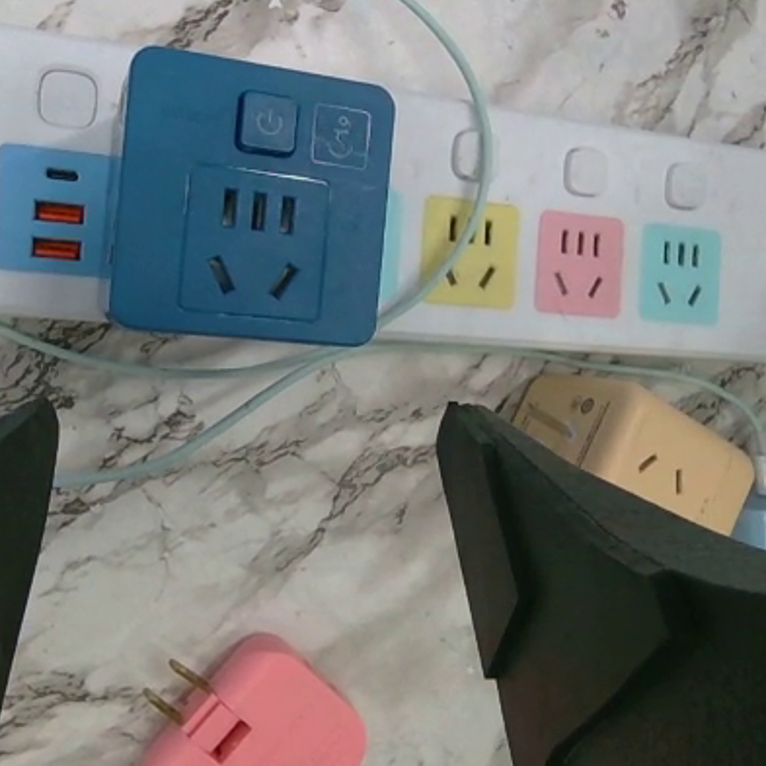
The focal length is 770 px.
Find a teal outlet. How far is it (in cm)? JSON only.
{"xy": [679, 281], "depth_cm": 26.7}
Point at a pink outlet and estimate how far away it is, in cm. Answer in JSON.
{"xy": [579, 246], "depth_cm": 25.6}
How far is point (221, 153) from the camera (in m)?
0.160
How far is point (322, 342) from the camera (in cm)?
16.8
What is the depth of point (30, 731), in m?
0.238
